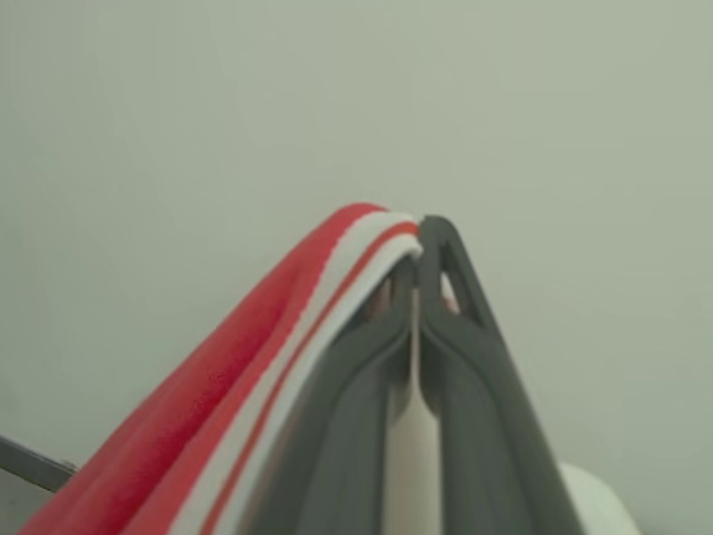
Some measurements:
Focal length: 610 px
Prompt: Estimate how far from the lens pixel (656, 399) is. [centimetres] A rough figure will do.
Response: 56 centimetres from the camera.

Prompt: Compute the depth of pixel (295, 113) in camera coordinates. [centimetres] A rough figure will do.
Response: That's 55 centimetres.

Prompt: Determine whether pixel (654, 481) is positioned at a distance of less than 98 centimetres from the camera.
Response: yes

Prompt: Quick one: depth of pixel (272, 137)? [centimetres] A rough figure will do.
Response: 56 centimetres from the camera.

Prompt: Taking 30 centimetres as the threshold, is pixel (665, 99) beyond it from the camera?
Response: yes

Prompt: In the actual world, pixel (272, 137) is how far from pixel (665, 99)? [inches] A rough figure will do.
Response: I get 13 inches.

